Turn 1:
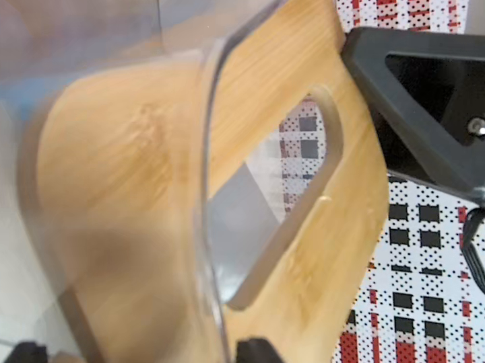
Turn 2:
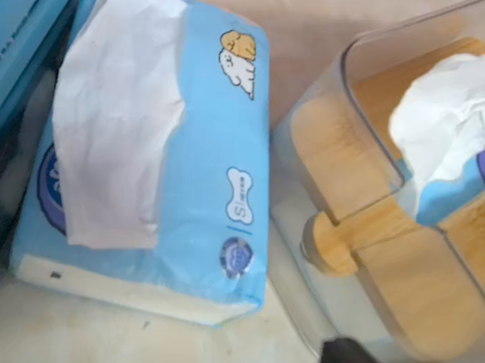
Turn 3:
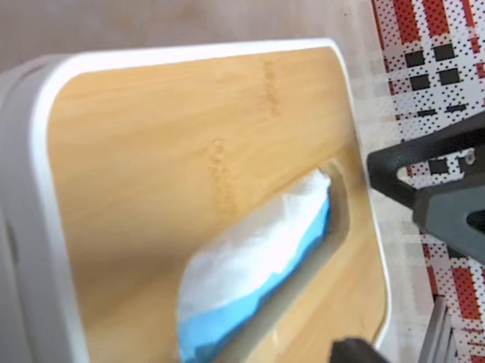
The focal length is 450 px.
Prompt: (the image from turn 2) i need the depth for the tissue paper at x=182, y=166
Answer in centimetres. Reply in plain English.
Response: That's 18.3 centimetres.

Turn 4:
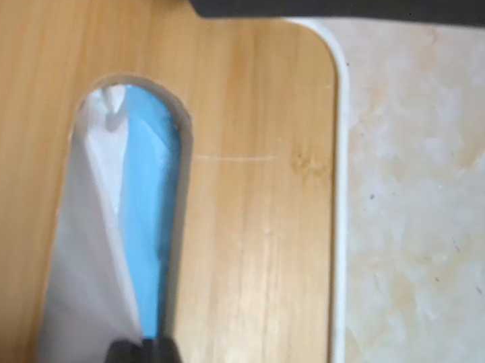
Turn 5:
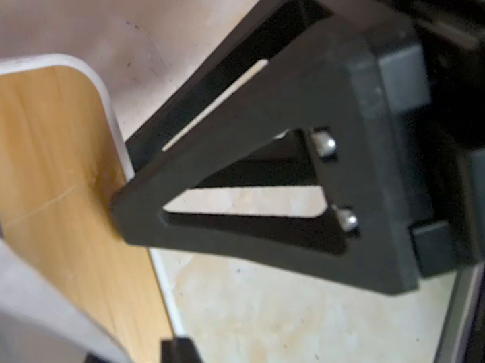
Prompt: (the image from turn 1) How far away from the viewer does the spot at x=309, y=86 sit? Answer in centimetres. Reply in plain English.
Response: 17.0 centimetres.

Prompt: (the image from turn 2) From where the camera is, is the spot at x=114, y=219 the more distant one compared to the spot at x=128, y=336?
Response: No

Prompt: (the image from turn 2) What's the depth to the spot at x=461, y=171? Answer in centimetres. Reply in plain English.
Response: Maybe 25.3 centimetres.

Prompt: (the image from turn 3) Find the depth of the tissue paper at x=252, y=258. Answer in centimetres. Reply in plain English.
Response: It's 14.0 centimetres away.

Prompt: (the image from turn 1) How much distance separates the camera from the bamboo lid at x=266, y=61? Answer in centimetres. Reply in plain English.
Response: Estimated at 14.5 centimetres.

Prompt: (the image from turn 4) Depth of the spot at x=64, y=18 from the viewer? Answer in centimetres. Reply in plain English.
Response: 9.8 centimetres or so.

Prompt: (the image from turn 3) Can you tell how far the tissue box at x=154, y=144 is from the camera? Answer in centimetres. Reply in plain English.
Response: The camera is 10.0 centimetres from the tissue box at x=154, y=144.

